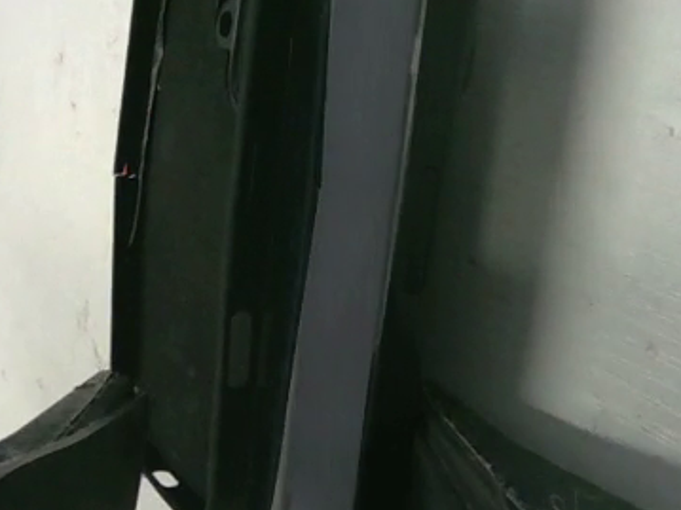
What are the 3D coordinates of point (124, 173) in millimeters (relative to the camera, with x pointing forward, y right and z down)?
(241, -64, -24)

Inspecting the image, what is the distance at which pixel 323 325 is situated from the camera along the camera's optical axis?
5.66 inches

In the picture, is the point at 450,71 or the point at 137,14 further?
the point at 137,14

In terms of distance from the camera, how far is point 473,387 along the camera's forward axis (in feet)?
0.460

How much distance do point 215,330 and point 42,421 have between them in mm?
95

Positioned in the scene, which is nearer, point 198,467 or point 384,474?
point 384,474

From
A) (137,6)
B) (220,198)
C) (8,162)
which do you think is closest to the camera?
(220,198)

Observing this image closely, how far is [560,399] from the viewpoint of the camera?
126 mm

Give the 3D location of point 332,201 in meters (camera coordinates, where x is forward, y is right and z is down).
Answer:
(0.143, -0.002, -0.009)

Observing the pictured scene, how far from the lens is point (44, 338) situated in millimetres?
355

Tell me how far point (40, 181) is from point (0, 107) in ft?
0.273

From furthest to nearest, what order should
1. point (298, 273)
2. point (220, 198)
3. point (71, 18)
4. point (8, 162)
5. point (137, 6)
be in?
point (8, 162) > point (71, 18) > point (137, 6) > point (220, 198) > point (298, 273)

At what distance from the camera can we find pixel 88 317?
1.000 feet

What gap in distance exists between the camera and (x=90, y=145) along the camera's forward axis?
29.7cm

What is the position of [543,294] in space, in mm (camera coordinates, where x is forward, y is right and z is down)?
(128, 31, 6)

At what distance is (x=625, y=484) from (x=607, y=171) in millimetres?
44

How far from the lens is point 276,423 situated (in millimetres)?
185

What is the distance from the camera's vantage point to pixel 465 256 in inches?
5.54

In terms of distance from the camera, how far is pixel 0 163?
1.355 ft

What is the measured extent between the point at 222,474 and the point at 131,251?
0.078 meters

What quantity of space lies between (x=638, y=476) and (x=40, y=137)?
0.989 ft

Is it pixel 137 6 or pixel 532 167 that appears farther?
pixel 137 6

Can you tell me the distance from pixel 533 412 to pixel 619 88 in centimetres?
5.0
